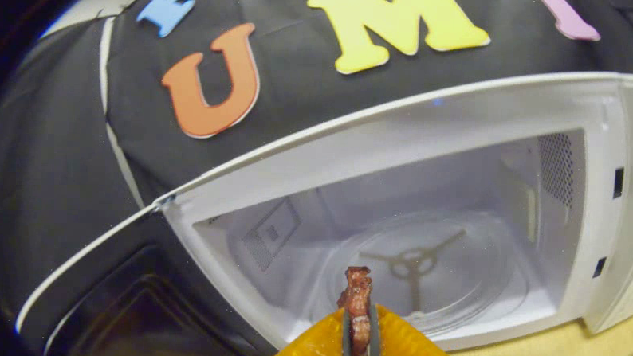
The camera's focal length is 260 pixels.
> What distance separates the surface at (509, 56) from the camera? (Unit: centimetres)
I'd estimate 35.7 centimetres.
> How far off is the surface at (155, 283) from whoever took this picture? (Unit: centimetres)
14.3 centimetres or so.
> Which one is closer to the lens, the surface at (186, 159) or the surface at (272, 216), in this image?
It's the surface at (272, 216).
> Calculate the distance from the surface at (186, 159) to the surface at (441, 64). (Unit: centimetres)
My estimate is 62.5 centimetres.
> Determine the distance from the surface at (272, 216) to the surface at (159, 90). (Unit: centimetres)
My estimate is 55.6 centimetres.
